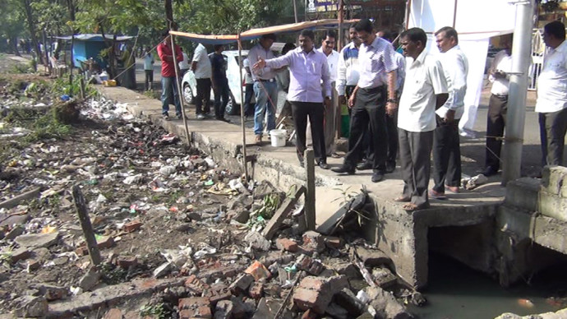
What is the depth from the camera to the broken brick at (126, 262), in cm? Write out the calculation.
Edges: (116, 261), (138, 261)
Real size parallel to the image plane: about 19.3 cm
Apparent size = 138 - 116 = 22 px
Focal length: about 490 px
Depth = focal length * real size / apparent size = 490 * 19.3 / 22 = 429.9 cm
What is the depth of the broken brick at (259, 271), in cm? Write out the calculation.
Edges: (252, 262), (267, 278)
Real size parallel to the image plane: about 19.8 cm
Apparent size = sqrt((267 - 252)^2 + (278 - 262)^2) = 22 px
Depth = focal length * real size / apparent size = 490 * 19.8 / 22 = 441.0 cm
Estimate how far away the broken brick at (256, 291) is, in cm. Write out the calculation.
Edges: (257, 282), (257, 299)
Real size parallel to the image plane: about 14.0 cm
Apparent size = 299 - 282 = 17 px
Depth = focal length * real size / apparent size = 490 * 14.0 / 17 = 403.5 cm
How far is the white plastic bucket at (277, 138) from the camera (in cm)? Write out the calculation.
Edges: (278, 128), (278, 147)
Real size parallel to the image plane: about 26.3 cm
Apparent size = 147 - 128 = 19 px
Depth = focal length * real size / apparent size = 490 * 26.3 / 19 = 678.3 cm
